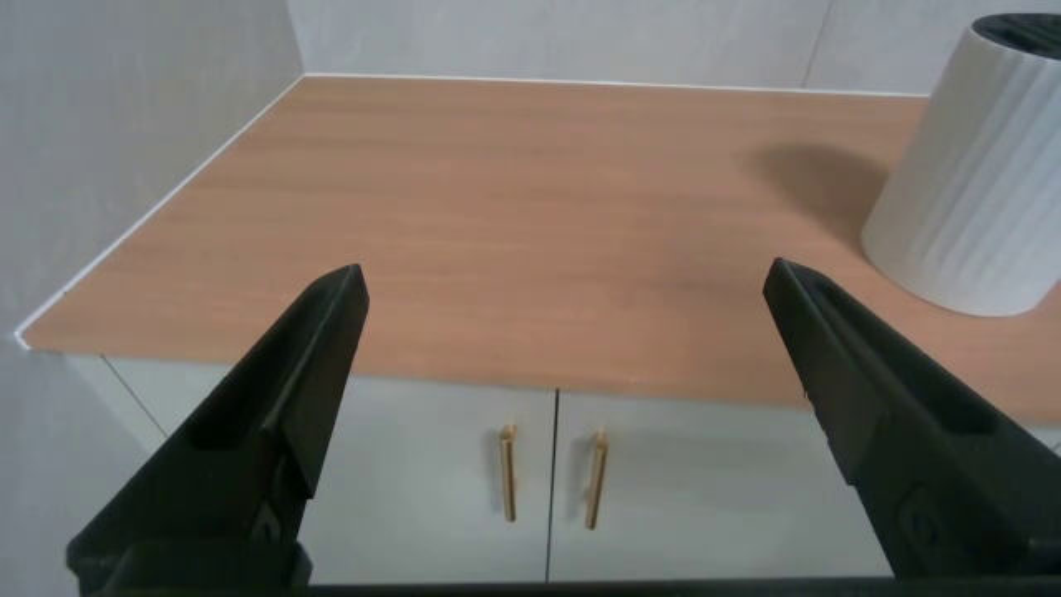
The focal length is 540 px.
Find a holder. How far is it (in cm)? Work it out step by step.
Position in the image: (978, 166)
Opposite edges: (961, 35), (961, 312)
Span in the image = 312 - 35 = 277 px
True span ≈ 21.5 cm
Distance = focal length × true span / span in the image = 540 × 21.5 / 277 = 41.9 cm
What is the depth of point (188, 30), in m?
0.579
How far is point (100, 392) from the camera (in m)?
0.488
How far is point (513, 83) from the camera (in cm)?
79.2
